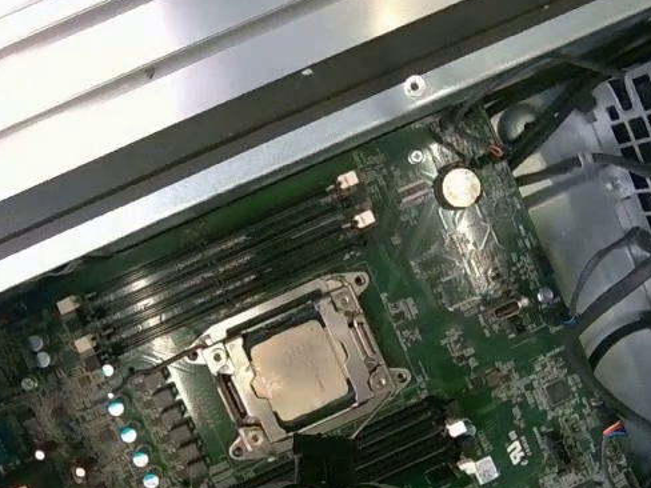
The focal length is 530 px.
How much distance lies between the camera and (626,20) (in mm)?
139

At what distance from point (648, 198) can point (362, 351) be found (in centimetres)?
17.5

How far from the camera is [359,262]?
27.9 centimetres

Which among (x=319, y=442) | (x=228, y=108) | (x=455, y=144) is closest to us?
(x=228, y=108)

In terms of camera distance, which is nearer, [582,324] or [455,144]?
[582,324]

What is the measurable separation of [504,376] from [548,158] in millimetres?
125

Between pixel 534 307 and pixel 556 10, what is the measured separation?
0.193 m

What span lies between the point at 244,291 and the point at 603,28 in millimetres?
192

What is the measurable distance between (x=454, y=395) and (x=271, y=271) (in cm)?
11.9

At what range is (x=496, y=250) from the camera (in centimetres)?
28.7

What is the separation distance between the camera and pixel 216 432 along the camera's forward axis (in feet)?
0.893

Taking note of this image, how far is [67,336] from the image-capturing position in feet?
0.862

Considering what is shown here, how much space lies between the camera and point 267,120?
12.2cm

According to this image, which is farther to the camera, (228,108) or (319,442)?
(319,442)

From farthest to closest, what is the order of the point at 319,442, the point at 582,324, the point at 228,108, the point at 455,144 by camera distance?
the point at 455,144, the point at 582,324, the point at 319,442, the point at 228,108

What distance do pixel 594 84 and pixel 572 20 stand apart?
0.600 feet

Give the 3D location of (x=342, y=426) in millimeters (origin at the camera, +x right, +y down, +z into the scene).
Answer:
(9, 97, 279)

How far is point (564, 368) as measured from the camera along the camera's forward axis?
29.3 cm

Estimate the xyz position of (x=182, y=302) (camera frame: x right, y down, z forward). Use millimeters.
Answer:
(-74, 30, 268)

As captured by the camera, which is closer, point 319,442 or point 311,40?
point 319,442

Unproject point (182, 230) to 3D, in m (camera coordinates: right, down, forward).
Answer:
(-0.074, -0.007, 0.267)

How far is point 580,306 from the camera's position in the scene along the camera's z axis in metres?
0.307

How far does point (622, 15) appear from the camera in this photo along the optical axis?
0.433 feet
